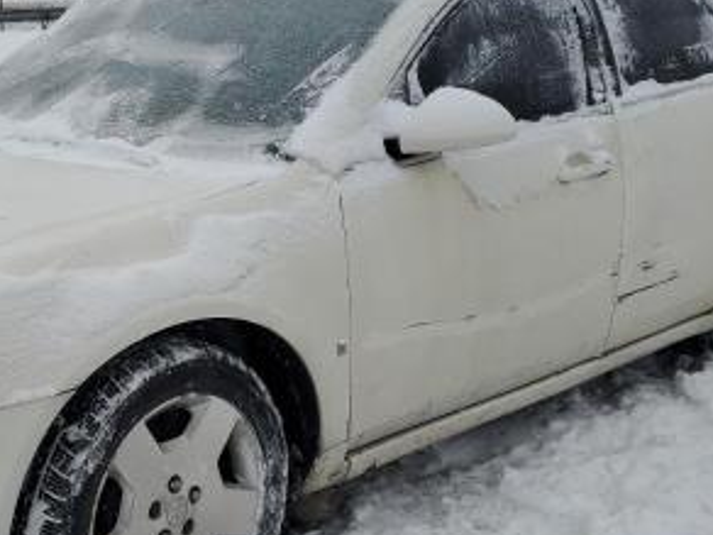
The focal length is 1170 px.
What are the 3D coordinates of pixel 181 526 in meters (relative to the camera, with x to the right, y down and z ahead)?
(-0.37, 0.56, 2.49)

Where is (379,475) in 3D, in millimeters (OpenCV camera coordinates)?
(65, 608, 3456)

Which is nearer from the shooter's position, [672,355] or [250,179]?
[250,179]

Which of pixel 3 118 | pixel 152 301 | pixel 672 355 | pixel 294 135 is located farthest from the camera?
pixel 672 355

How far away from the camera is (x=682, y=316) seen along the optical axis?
12.8 ft

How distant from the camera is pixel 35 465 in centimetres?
222

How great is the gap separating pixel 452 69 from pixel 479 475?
116 centimetres

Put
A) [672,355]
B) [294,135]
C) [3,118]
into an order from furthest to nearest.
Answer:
1. [672,355]
2. [3,118]
3. [294,135]

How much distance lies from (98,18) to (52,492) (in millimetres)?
1968

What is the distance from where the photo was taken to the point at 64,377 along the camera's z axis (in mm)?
2186

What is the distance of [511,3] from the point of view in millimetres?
3311

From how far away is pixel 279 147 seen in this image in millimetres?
2788

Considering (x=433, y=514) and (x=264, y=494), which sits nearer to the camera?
(x=264, y=494)

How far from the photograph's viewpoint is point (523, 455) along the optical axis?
356 cm

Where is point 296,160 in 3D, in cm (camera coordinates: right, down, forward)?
(-14, -25, 275)

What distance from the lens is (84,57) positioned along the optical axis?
137 inches

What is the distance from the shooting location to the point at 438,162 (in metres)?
2.94

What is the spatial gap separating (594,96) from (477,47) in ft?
1.49

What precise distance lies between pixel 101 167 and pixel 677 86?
1.85 meters

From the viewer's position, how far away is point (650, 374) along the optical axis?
4.23m

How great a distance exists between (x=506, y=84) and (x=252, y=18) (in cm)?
71

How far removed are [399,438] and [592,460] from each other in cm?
73
